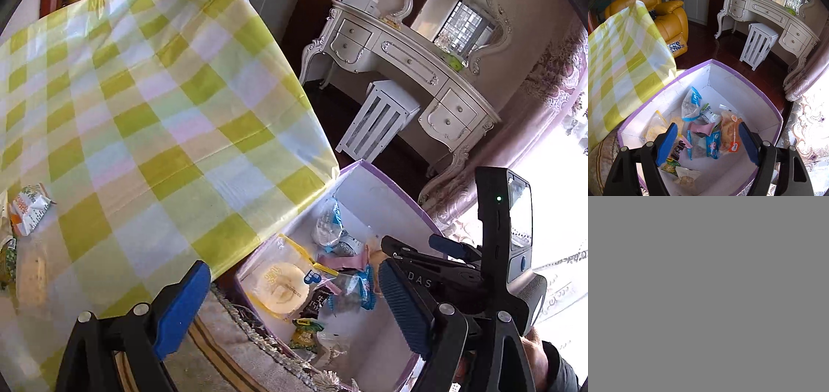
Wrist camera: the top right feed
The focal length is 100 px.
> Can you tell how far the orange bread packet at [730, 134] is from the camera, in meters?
0.218 m.
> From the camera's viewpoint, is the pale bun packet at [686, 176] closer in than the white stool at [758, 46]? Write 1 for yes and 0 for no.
1
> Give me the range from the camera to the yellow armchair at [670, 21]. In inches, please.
27.0 in.
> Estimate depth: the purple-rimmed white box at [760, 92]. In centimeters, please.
21.1 cm.
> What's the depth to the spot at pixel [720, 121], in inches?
10.6 in.
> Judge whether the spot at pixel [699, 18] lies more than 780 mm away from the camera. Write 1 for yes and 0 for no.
1
